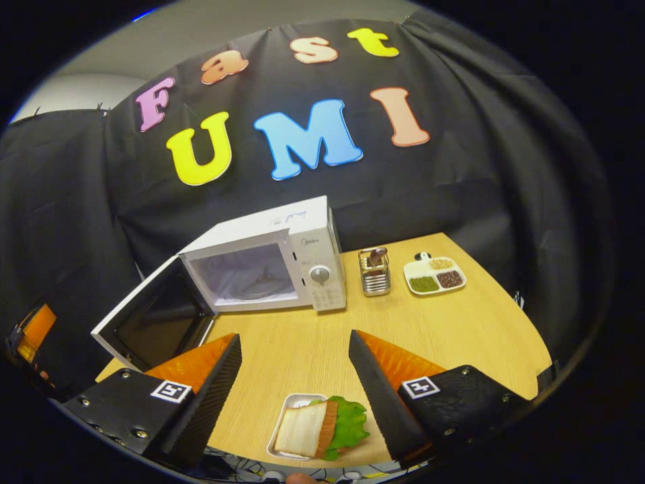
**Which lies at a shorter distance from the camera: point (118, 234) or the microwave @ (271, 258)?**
Going with the microwave @ (271, 258).

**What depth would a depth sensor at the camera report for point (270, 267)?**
I'd estimate 59.2 cm.

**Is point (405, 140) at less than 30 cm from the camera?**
nope

